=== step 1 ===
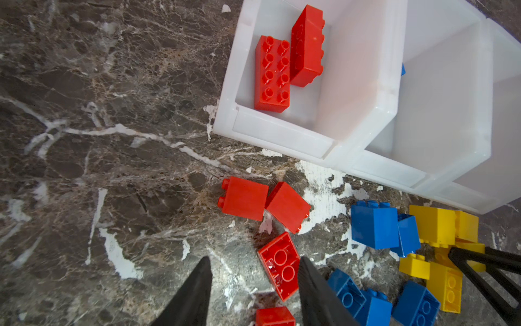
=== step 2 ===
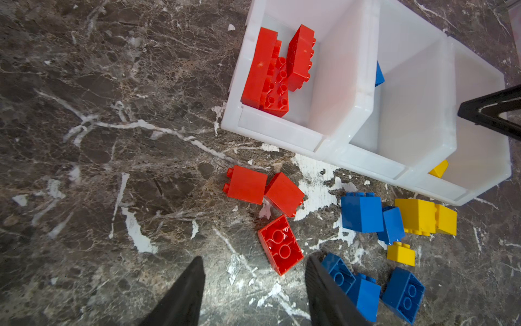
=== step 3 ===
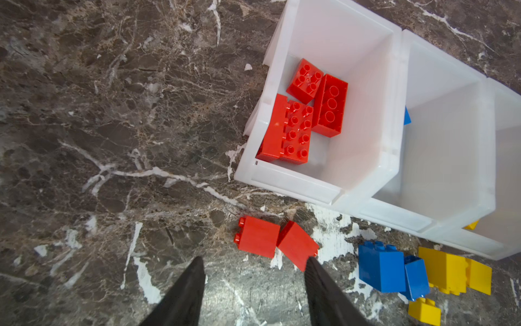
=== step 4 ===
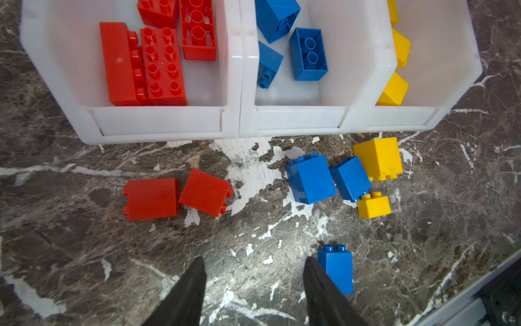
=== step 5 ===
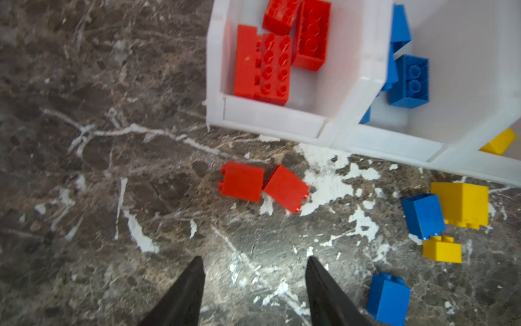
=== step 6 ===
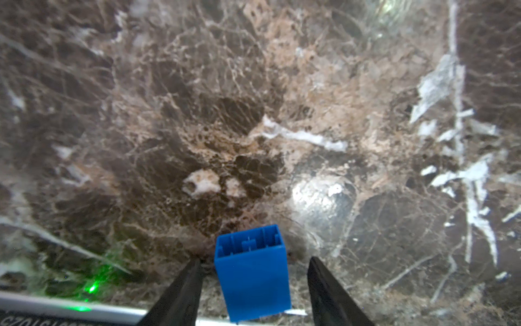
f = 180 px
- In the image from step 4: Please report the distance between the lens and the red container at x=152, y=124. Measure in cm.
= 14.4
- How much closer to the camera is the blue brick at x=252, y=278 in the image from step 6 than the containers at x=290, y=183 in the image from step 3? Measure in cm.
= 9.6
